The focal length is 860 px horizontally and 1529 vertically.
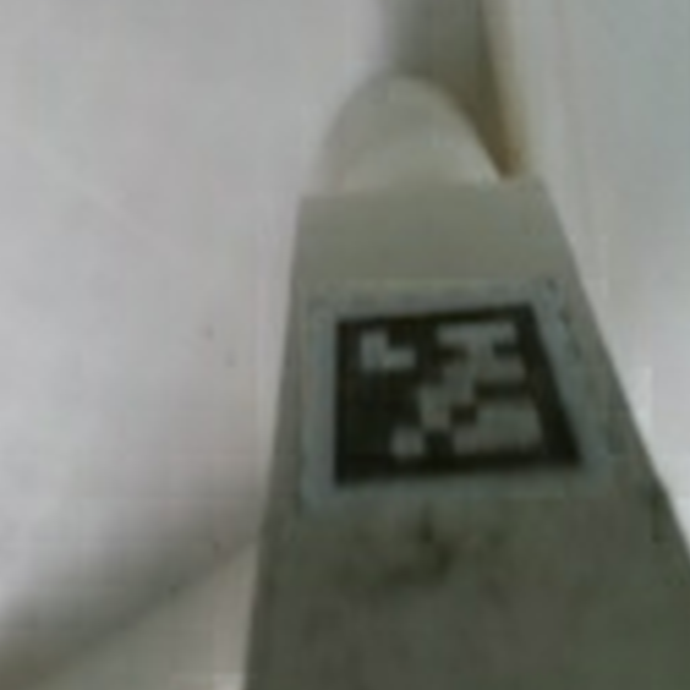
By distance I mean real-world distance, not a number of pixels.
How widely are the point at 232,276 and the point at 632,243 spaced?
0.07 m

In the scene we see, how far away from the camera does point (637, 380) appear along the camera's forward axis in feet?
0.41

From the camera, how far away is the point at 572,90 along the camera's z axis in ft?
0.39

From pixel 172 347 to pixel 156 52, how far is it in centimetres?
2.8

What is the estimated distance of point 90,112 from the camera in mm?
143

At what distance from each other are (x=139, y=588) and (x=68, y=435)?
20 millimetres

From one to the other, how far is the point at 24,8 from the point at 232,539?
0.06 m

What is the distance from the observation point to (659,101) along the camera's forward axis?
0.387 ft

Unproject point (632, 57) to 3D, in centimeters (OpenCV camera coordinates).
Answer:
(4.0, -2.2, 11.7)

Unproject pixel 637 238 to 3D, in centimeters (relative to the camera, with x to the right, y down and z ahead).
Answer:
(4.2, -0.9, 12.1)

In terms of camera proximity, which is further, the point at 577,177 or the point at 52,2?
the point at 52,2

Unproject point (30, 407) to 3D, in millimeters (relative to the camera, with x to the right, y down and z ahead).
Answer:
(-53, 6, 151)

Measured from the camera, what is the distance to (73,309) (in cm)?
14.9

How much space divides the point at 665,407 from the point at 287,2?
0.227ft

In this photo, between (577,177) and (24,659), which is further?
(24,659)

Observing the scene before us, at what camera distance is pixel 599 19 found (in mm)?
116

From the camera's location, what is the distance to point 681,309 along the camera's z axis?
0.405 ft

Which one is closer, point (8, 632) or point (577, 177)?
point (577, 177)

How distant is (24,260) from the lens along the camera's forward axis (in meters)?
0.15

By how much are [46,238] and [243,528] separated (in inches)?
1.71

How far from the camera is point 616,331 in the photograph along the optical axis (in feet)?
0.41
